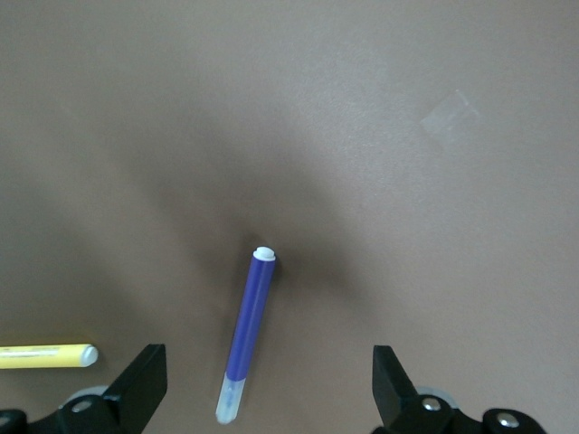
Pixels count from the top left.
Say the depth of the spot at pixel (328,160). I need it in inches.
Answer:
Roughly 8.7 in.
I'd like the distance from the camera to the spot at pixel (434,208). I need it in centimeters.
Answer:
It's roughly 22.0 cm from the lens.
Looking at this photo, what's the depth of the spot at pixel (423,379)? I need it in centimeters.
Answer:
I'd say 24.2 cm.
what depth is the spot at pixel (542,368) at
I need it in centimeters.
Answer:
Depth: 23.4 cm.
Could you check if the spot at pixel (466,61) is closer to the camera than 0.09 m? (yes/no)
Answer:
no
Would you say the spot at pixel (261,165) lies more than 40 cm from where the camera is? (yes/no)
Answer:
no
